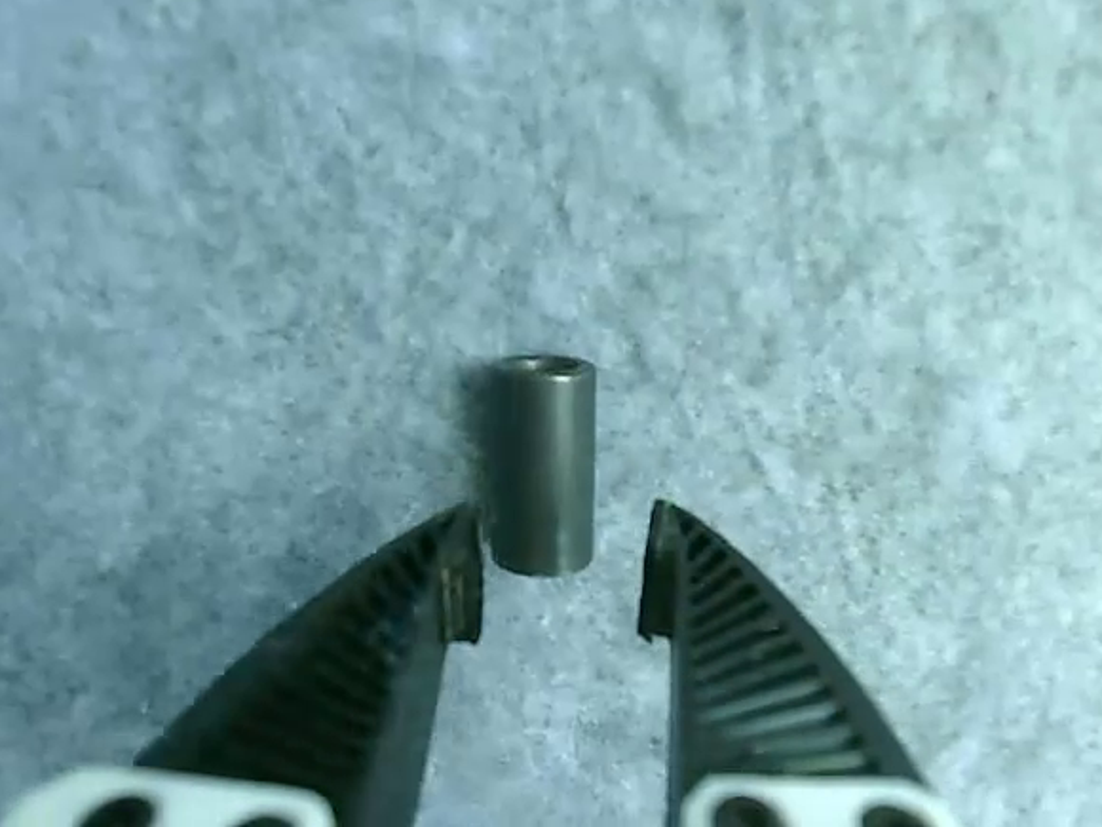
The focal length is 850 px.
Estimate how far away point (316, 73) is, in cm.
13.5
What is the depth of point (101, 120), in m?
0.133
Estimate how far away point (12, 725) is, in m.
0.151
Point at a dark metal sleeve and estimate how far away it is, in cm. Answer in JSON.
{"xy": [542, 394], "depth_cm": 13.5}
